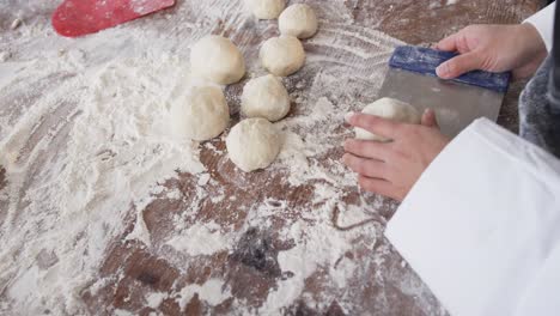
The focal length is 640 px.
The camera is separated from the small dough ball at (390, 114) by 29.8 inches.
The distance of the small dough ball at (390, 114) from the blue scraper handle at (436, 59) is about 4.5 inches.
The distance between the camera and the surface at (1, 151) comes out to 33.6 inches.
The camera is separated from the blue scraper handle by 32.0 inches.
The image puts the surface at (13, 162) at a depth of 33.1 inches.
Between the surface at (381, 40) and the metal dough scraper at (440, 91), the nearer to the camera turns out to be the metal dough scraper at (440, 91).
